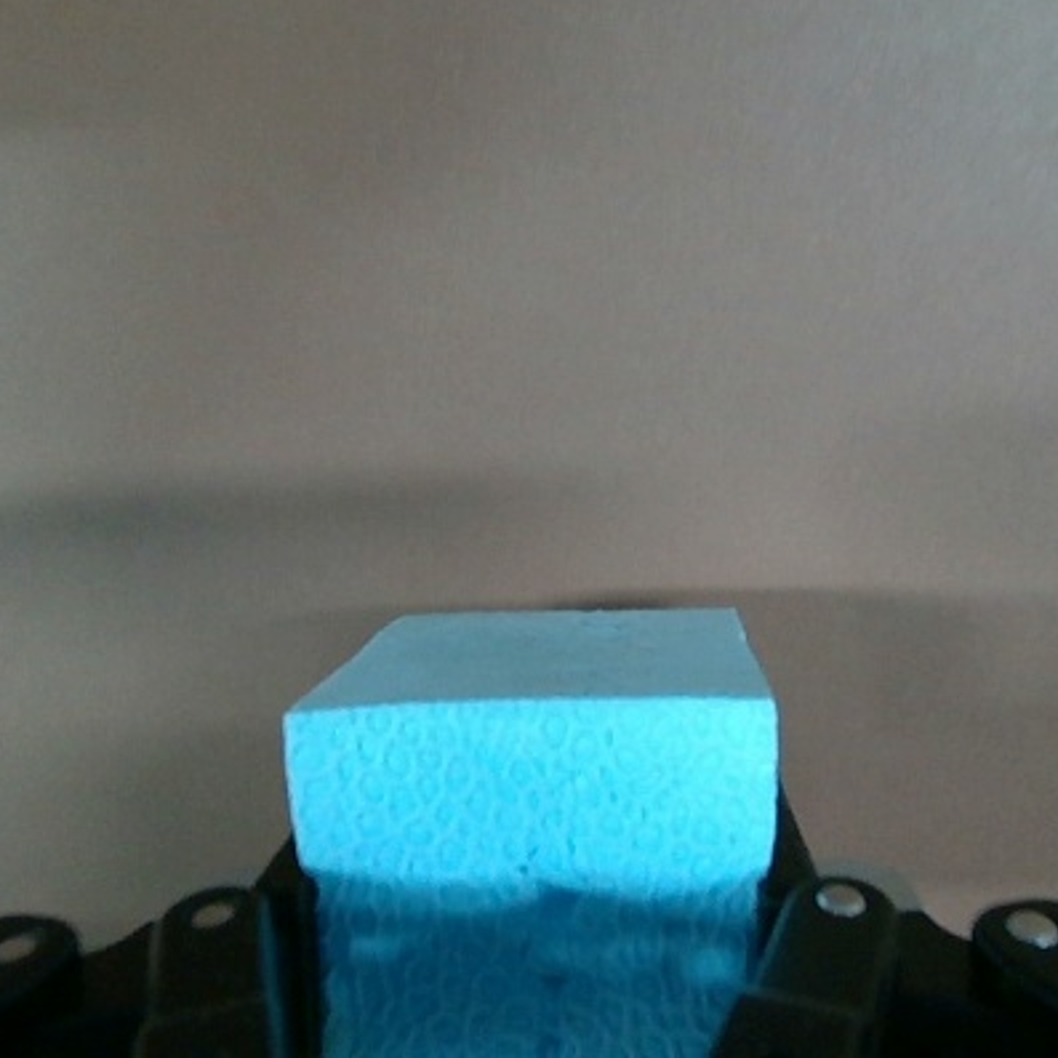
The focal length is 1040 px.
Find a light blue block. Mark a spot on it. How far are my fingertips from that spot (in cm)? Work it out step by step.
Where the fingertips would meet: at (556, 798), depth: about 16.4 cm
Light blue block: at (531, 792), depth: about 11.9 cm
Ahead = object depth - fingertip depth = 11.9 - 16.4 = -4.5 cm
Right of the fingertips: about 0.0 cm
Down from the fingertips: about -1.7 cm
Total distance = sqrt(ahead^2 + right^2 + down^2) = sqrt((-4.5)^2 + 0.0^2 + (-1.7)^2) = 4.8 cm
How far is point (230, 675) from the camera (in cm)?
23.6
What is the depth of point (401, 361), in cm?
22.1
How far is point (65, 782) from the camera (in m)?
0.24
